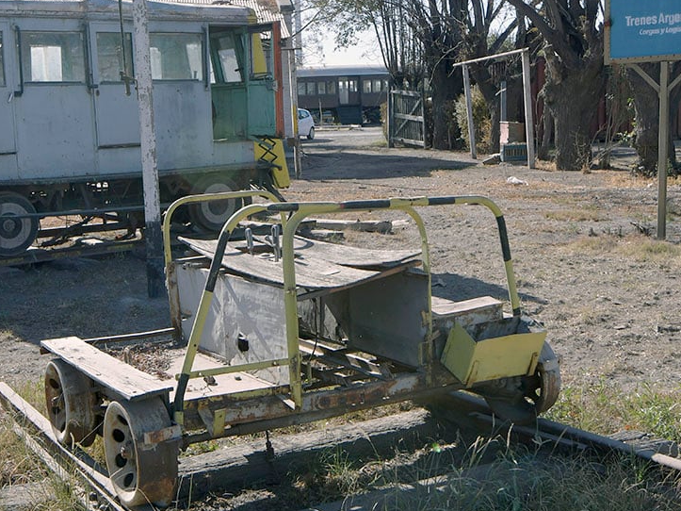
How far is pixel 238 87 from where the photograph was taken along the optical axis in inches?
504

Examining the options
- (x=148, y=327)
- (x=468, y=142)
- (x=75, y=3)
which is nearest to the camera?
(x=148, y=327)

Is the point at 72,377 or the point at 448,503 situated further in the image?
the point at 72,377

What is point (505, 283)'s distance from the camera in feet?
32.2

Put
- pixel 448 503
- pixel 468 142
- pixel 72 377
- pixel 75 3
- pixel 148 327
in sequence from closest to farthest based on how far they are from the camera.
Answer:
pixel 448 503 < pixel 72 377 < pixel 148 327 < pixel 75 3 < pixel 468 142

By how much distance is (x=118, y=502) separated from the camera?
429 cm

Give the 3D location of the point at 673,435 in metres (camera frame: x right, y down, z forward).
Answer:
(1.74, 0.94, 5.16)

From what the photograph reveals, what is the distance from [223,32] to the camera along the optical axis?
12697mm

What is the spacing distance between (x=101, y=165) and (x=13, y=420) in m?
6.23

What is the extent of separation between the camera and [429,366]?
4816 millimetres

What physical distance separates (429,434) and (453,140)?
2571cm

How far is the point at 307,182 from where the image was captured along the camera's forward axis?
21333 millimetres

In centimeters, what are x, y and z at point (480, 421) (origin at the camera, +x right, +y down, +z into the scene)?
(78, 93, 546)

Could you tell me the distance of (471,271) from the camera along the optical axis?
409 inches

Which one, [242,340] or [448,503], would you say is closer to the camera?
[448,503]

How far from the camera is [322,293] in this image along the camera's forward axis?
14.9ft

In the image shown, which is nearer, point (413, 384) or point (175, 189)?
point (413, 384)

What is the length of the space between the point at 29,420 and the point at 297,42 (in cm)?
4312

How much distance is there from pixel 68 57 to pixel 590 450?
27.6 ft

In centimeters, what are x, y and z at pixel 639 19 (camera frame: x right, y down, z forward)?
(379, -300, 1264)

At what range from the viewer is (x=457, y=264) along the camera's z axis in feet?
35.6

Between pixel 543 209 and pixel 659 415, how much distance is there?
9766 millimetres

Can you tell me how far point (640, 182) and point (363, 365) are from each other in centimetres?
1436
